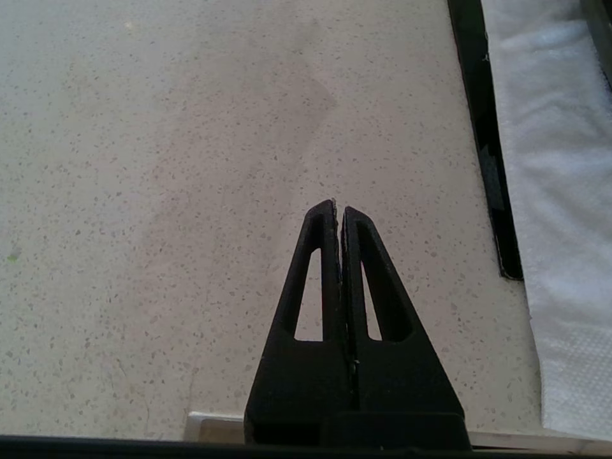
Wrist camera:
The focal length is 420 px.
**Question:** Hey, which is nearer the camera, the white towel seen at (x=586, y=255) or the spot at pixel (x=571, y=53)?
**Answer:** the white towel seen at (x=586, y=255)

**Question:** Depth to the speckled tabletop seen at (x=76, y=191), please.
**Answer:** 31.6 centimeters

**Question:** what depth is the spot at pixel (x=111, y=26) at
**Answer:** 41.5 centimeters

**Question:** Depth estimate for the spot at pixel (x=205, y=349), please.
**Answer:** 26.0 centimeters

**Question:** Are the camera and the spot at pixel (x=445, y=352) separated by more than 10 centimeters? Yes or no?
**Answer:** yes

